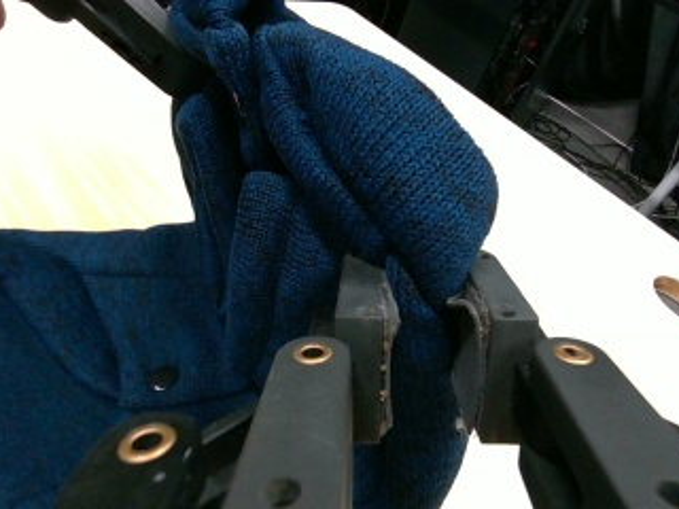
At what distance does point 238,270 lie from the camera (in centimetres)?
11.9

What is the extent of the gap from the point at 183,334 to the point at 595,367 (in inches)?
7.58

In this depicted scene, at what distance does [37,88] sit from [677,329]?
0.49 meters

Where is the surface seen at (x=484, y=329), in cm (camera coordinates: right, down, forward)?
(2.5, 1.3, 7.8)

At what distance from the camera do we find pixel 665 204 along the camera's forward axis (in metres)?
1.65

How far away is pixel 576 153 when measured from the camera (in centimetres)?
201.4

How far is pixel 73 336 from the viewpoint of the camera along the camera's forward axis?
21.0 centimetres

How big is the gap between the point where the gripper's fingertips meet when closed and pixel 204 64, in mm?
85

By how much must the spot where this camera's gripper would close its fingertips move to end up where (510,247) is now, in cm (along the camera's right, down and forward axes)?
(11.0, -1.2, 22.6)

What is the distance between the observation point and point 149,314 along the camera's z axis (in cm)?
22.6

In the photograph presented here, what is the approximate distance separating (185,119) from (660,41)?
2.11 metres

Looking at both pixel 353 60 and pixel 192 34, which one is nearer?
pixel 353 60

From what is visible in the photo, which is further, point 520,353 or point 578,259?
point 578,259

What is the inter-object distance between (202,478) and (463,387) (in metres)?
0.05

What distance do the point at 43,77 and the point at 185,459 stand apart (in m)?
0.39

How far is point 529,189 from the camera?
15.85 inches

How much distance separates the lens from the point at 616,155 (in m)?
1.97

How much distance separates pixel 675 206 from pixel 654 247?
159.1cm

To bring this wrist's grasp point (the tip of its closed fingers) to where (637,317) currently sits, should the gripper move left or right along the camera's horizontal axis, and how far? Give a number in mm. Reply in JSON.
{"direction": "right", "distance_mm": 197}

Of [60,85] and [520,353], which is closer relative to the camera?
[520,353]

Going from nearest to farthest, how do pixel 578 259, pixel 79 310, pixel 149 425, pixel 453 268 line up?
pixel 149 425, pixel 453 268, pixel 79 310, pixel 578 259

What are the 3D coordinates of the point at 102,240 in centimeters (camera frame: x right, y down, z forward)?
(-12.1, -0.7, 24.6)

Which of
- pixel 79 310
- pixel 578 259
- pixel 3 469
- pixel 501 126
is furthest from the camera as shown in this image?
pixel 501 126

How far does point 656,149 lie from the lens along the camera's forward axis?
1772mm

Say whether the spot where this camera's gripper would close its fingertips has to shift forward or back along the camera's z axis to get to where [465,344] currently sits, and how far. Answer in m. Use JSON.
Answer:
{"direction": "back", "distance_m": 0.026}

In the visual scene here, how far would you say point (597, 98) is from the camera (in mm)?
1987

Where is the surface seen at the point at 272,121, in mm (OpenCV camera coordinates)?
(-14, -28, 98)
